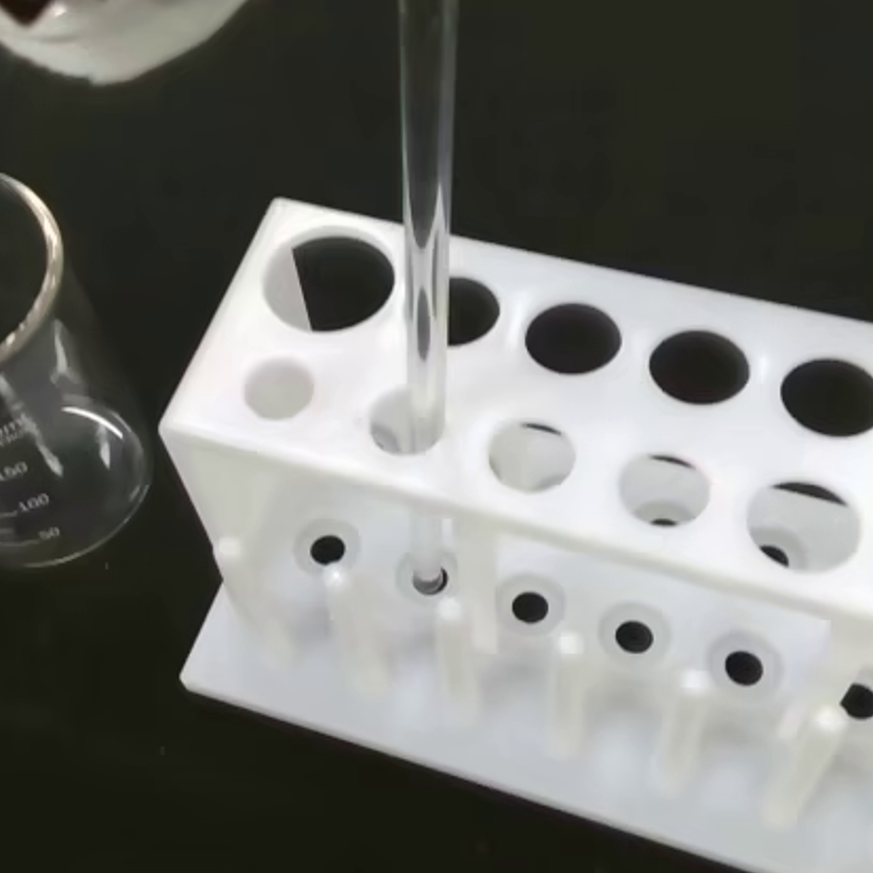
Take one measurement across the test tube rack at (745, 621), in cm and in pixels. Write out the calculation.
Real size ≈ 13.1 cm
Opposite edges: (584, 816), (697, 290)
Size in pixels = sqrt((697 - 584)^2 + (816 - 290)^2) = 538 px
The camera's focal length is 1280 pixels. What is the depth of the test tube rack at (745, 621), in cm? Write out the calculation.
Depth = focal length * real size / size in pixels = 1280 * 13.1 / 538 = 31.2 cm
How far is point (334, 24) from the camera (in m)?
0.471
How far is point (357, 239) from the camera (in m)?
0.312
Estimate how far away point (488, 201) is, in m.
0.423
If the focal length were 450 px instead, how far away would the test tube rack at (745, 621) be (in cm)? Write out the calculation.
Depth = focal length * real size / size in pixels = 450 * 13.1 / 538 = 11.0 cm
